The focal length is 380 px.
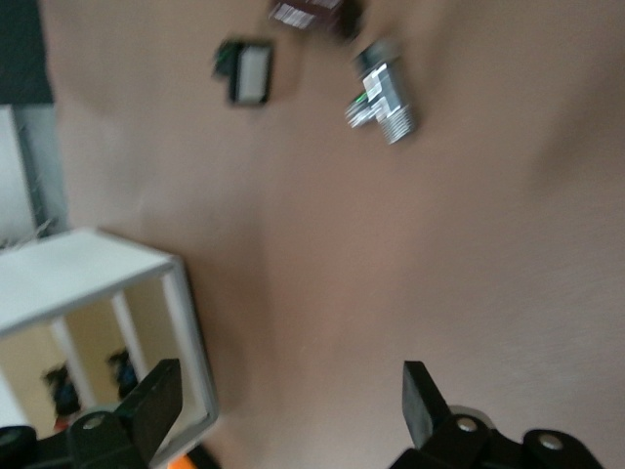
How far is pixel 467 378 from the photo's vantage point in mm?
270

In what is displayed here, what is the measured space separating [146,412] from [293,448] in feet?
1.330

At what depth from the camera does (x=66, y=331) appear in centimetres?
42.6

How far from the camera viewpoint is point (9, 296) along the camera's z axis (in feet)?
1.451

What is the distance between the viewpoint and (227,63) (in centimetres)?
29.7

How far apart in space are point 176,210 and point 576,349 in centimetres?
44.1

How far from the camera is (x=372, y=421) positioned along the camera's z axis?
1.157 feet

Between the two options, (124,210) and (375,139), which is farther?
(124,210)

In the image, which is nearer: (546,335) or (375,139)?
(546,335)

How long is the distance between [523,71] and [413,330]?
187 millimetres

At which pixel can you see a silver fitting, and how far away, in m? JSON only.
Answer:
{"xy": [384, 97], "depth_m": 0.233}

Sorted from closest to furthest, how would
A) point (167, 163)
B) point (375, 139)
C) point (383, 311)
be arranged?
point (375, 139) → point (383, 311) → point (167, 163)

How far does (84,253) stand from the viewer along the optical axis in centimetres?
57.9

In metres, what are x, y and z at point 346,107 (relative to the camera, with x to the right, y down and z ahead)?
(0.022, -0.094, 0.273)

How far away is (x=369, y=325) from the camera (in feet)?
1.049

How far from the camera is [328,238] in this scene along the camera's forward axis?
1.059 feet

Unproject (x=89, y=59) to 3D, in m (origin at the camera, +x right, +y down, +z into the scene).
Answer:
(-0.324, -0.257, 0.537)

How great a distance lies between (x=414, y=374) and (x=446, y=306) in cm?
14.0
